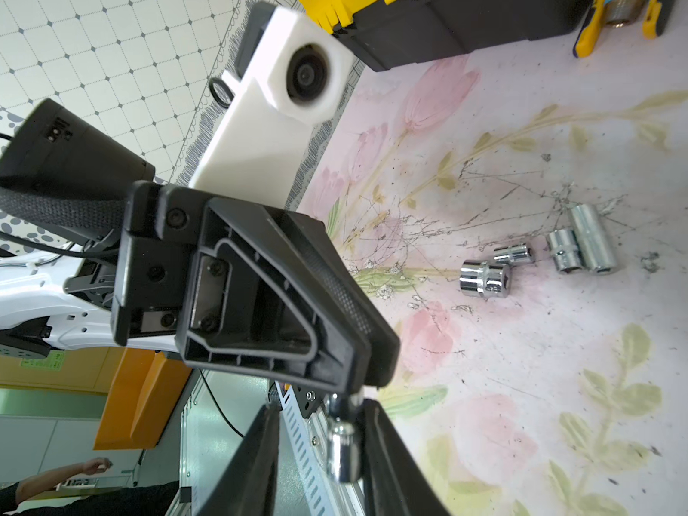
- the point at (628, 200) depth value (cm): 22.9
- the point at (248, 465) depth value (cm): 6.6
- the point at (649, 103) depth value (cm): 23.5
